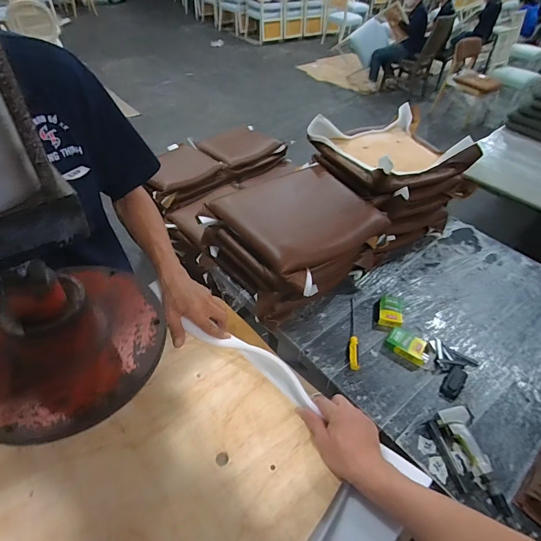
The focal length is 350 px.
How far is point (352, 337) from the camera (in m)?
1.162
